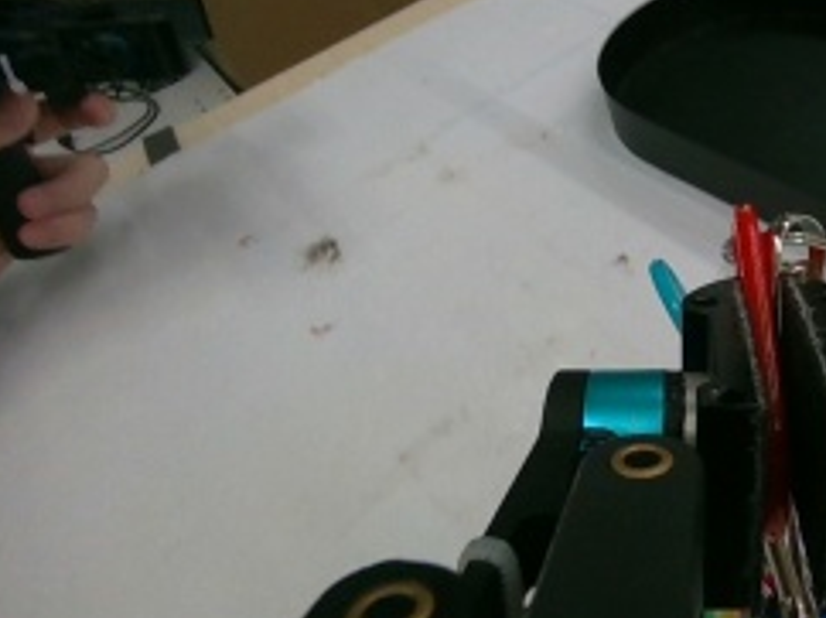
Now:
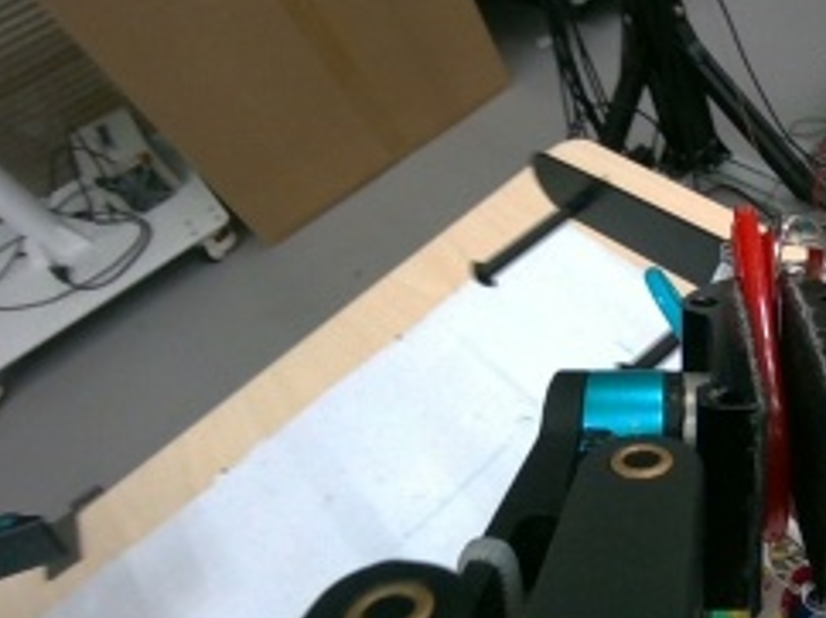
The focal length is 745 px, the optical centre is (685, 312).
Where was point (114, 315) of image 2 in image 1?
hidden
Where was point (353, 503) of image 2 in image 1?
[446, 82]
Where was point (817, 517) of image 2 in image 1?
on the gripper
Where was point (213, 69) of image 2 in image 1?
out of view
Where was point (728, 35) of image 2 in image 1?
out of view
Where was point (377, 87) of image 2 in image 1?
out of view
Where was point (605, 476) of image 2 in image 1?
on the gripper
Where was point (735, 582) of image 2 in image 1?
on the gripper
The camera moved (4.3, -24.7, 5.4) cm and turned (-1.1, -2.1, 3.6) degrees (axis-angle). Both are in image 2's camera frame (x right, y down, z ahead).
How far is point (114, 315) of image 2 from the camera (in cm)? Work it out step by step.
Same point in image 1: hidden, so can't triangulate
Depth ≈ 170.2 cm
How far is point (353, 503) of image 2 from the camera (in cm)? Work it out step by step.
Same point in image 1: (446, 82)
Lens distortion: small
Corrected for the turn = (446, 82) rotated by (1.1, 2.1, -3.6) degrees = (460, 84)
Disparity in y = 84 - 503 = -419 px
Pixels from centre = 84 - 312 = -228 px
Depth = (focal length × move down - pixels from centre × move ahead) / disparity = (745 × (-24.7) - (-228) × 5.4) / (-419) = (-18401.5 - (-1231.2)) / (-419) = -17170.3 / (-419) = 41.0 cm
